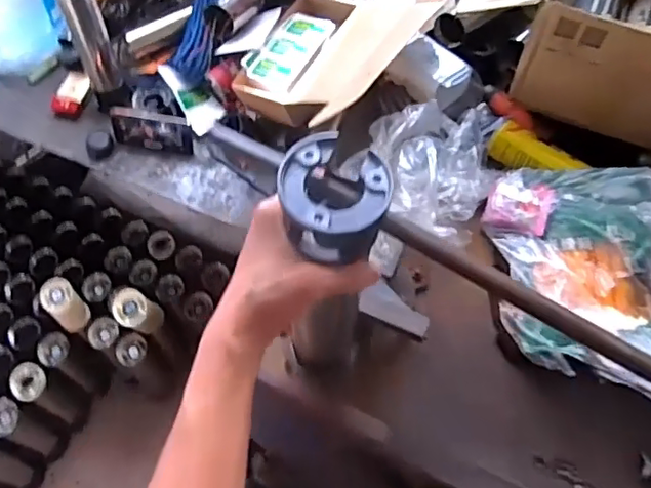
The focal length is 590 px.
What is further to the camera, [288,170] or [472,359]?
[472,359]

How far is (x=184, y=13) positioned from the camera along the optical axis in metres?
1.181

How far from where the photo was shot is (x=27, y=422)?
130.8 cm

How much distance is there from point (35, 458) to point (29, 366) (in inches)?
10.70

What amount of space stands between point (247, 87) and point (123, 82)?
30.3cm

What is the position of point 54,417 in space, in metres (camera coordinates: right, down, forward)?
(-0.605, 0.374, 1.365)

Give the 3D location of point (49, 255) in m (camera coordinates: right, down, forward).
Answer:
(-0.660, 0.021, 1.398)

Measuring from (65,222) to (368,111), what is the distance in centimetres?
79.9

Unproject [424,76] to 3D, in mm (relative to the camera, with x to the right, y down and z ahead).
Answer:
(168, -290, 991)

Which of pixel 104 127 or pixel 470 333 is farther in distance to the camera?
pixel 104 127

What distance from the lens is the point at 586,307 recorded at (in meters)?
0.813

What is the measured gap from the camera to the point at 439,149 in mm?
905

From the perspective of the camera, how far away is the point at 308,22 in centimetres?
109.7

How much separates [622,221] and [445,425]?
1.205ft

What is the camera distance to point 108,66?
1.116 meters

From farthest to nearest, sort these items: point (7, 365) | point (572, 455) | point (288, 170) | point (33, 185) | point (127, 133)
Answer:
point (33, 185)
point (7, 365)
point (127, 133)
point (572, 455)
point (288, 170)

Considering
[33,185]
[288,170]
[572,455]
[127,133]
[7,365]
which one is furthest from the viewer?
[33,185]

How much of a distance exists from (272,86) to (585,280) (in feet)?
1.967

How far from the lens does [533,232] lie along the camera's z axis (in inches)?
34.28

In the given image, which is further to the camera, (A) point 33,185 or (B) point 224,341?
(A) point 33,185

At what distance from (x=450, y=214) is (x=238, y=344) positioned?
53.8 centimetres

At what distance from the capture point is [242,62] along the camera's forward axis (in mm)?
1089

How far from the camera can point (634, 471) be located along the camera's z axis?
0.804m
